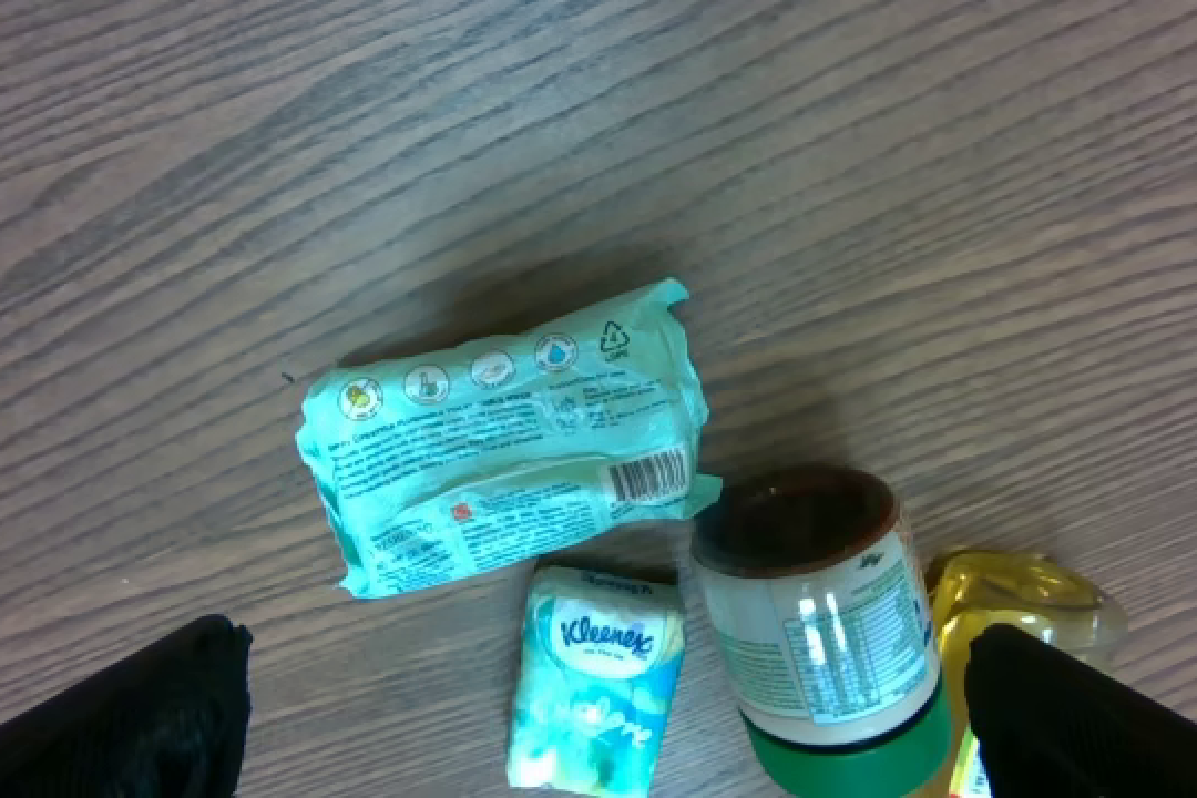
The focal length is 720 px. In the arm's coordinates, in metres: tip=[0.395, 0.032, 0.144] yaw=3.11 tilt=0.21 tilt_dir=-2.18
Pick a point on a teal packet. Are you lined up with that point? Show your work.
Teal packet: at (502, 444)
Going straight down, the gripper lands at: (578, 405)
Offset right in the picture ≈ -0.023 m
Offset up in the picture ≈ -0.011 m
Picture right, in the arm's axes = (cos(yaw), sin(yaw)) = (cos(3.11), sin(3.11)) = (-1.000, 0.032)
Picture up, in the arm's axes = (-sin(yaw), cos(yaw)) = (-0.032, -1.000)
Move = offset right × picture right + offset up × picture up = -0.023 × (-1.000, 0.032) + (-0.011) × (-0.032, -1.000) = (0.023, 0.010) m
Target = tip + move = (0.395, 0.032) + (0.023, 0.010) = (0.418, 0.042) m
Length of the move = √(0.023² + 0.010²) = 0.025 m
Lined up (within 0.02 m)? 0.025 ≥ 0.02, so no
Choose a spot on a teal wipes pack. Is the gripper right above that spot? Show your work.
Teal wipes pack: at (604, 639)
Going straight down, the gripper lands at: (578, 405)
Offset right in the picture ≈ 0.007 m
Offset up in the picture ≈ -0.076 m
Picture right, in the arm's axes = (cos(yaw), sin(yaw)) = (cos(3.11), sin(3.11)) = (-1.000, 0.032)
Picture up, in the arm's axes = (-sin(yaw), cos(yaw)) = (-0.032, -1.000)
Move = offset right × picture right + offset up × picture up = 0.007 × (-1.000, 0.032) + (-0.076) × (-0.032, -1.000) = (-0.005, 0.076) m
Target = tip + move = (0.395, 0.032) + (-0.005, 0.076) = (0.390, 0.108) m
Length of the move = √((-0.005)² + 0.076²) = 0.076 m
Lined up (within 0.02 m)? 0.076 ≥ 0.02, so no
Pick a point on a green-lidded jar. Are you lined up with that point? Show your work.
Green-lidded jar: at (801, 550)
Going straight down, the gripper lands at: (578, 405)
Offset right in the picture ≈ 0.060 m
Offset up in the picture ≈ -0.034 m
Picture right, in the arm's axes = (cos(yaw), sin(yaw)) = (cos(3.11), sin(3.11)) = (-1.000, 0.032)
Picture up, in the arm's axes = (-sin(yaw), cos(yaw)) = (-0.032, -1.000)
Move = offset right × picture right + offset up × picture up = 0.060 × (-1.000, 0.032) + (-0.034) × (-0.032, -1.000) = (-0.059, 0.036) m
Target = tip + move = (0.395, 0.032) + (-0.059, 0.036) = (0.336, 0.068) m
Length of the move = √((-0.059)² + 0.036²) = 0.069 m
Lined up (within 0.02 m)? 0.069 ≥ 0.02, so no
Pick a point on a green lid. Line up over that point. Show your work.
Green lid: at (816, 765)
Going straight down, the gripper lands at: (578, 405)
Offset right in the picture ≈ 0.067 m
Offset up in the picture ≈ -0.100 m
Picture right, in the arm's axes = (cos(yaw), sin(yaw)) = (cos(3.11), sin(3.11)) = (-1.000, 0.032)
Picture up, in the arm's axes = (-sin(yaw), cos(yaw)) = (-0.032, -1.000)
Move = offset right × picture right + offset up × picture up = 0.067 × (-1.000, 0.032) + (-0.100) × (-0.032, -1.000) = (-0.064, 0.102) m
Target = tip + move = (0.395, 0.032) + (-0.064, 0.102) = (0.331, 0.134) m
Length of the move = √((-0.064)² + 0.102²) = 0.120 m
Lined up before moving (within 0.02 m)? 0.120 ≥ 0.02, so no
